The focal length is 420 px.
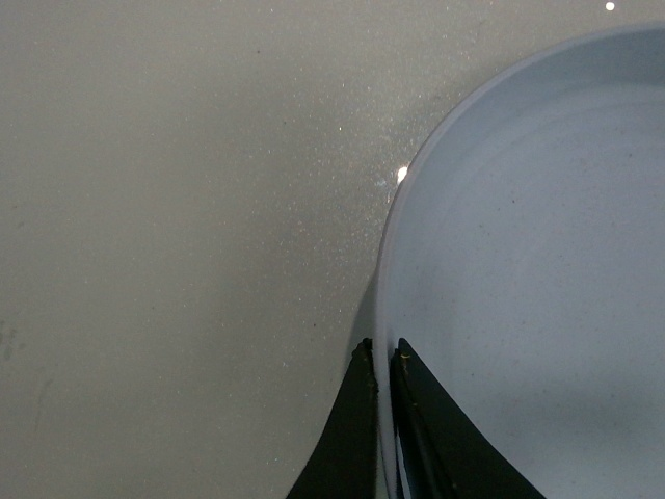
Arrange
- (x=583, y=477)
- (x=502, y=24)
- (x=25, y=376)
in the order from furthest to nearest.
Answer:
1. (x=502, y=24)
2. (x=25, y=376)
3. (x=583, y=477)

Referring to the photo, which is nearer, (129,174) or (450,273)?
(450,273)

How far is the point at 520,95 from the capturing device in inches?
4.61

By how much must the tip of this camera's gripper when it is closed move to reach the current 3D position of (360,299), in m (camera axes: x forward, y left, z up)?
(0.019, 0.001, 0.009)

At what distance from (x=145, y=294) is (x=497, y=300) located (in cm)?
10.3

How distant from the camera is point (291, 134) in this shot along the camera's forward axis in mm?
137

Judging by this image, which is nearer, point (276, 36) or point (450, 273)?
point (450, 273)

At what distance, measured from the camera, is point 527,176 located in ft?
0.398

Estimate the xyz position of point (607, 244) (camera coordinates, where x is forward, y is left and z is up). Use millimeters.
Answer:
(117, -78, 3)

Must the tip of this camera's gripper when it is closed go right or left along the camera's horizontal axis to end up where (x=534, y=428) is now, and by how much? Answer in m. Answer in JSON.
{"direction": "right", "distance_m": 0.043}

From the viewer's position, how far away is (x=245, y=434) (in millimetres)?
115

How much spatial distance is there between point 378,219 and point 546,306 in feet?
0.173

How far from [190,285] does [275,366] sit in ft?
0.119

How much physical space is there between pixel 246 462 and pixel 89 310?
0.217 ft

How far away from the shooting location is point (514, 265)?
0.116 m

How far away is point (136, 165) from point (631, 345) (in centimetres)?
15.8

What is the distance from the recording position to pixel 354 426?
70 millimetres

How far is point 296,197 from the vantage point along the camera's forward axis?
13.1 cm

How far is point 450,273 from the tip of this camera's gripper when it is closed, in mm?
31

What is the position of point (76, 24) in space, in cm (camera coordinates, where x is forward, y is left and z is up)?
(15.7, 9.8, 8.8)

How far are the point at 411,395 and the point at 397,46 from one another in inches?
4.64

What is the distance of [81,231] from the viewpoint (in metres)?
0.133

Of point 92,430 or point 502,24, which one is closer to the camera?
point 92,430

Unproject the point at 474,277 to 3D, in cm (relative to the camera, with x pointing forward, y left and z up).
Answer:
(11.4, -3.9, -0.6)

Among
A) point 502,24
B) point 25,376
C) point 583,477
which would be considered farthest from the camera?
point 502,24

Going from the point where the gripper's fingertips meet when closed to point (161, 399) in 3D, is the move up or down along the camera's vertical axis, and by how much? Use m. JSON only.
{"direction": "down", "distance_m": 0.020}

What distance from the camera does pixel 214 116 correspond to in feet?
0.463
